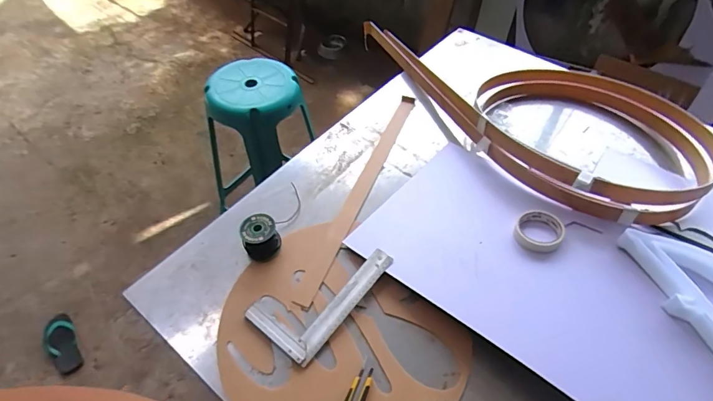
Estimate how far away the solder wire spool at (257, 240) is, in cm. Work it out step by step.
Edge pixels: (260, 213), (260, 262)
True size ≈ 9.8 cm
Size in the image = 262 − 213 = 49 px
Focal length ≈ 430 px
Depth = focal length × true size ÷ size in the image = 430 × 9.8 ÷ 49 = 86.0 cm
